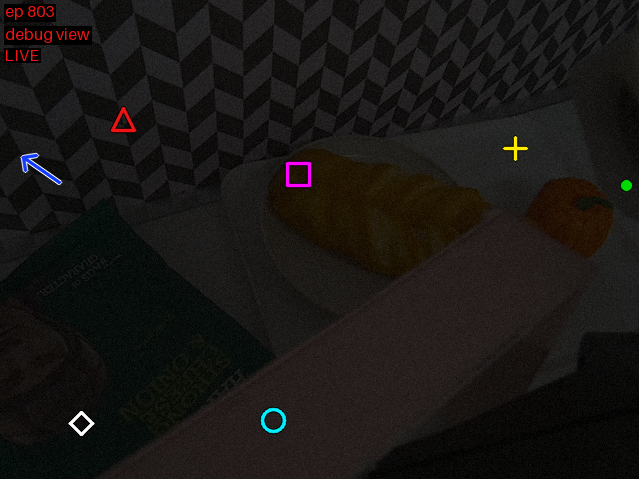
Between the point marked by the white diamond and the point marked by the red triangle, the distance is 216mm.
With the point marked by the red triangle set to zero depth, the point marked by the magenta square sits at 56mm.
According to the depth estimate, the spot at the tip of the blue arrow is 326mm from the camera.
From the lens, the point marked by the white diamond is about 267mm away.
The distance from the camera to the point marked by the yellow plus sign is 538mm.
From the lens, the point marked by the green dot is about 92mm away.
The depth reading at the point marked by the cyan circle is 87mm.
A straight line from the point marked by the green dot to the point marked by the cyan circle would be 83mm long.
